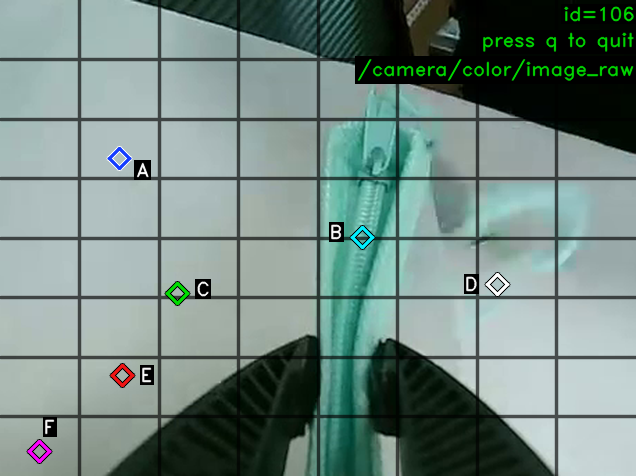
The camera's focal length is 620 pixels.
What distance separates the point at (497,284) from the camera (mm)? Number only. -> 359
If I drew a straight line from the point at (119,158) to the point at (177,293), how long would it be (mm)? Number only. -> 129
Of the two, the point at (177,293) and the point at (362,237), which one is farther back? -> point at (177,293)
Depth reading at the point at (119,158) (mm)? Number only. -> 474
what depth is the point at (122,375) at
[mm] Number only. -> 382
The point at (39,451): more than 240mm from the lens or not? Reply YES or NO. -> YES.
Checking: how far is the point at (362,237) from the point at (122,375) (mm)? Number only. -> 271
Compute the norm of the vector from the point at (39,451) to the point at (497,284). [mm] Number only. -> 279
